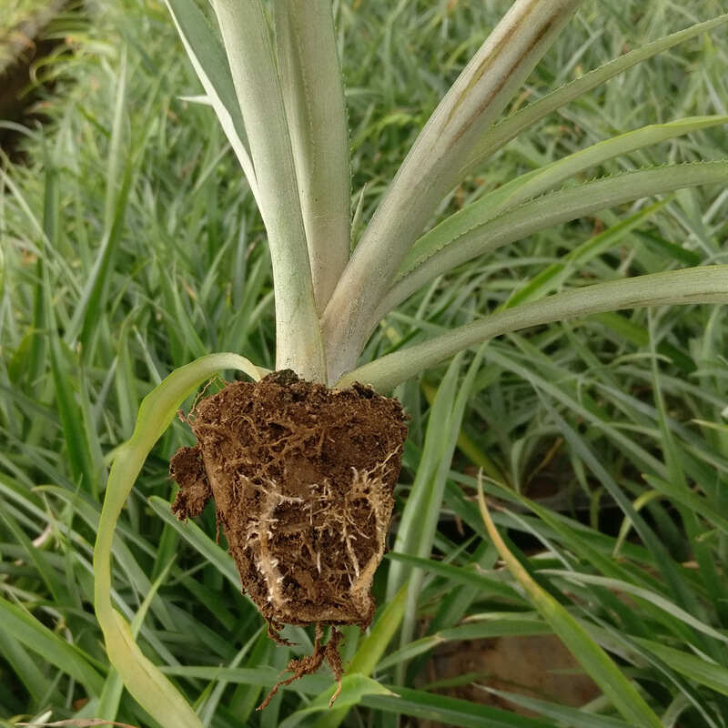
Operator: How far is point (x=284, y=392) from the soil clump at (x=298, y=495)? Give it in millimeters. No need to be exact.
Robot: It's about 23 mm.
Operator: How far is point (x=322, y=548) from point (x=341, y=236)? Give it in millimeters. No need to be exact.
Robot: It's about 78 mm.
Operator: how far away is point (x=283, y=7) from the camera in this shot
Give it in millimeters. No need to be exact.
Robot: The depth is 253 mm.
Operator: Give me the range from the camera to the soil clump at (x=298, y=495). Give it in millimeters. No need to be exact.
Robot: Approximately 239 mm.
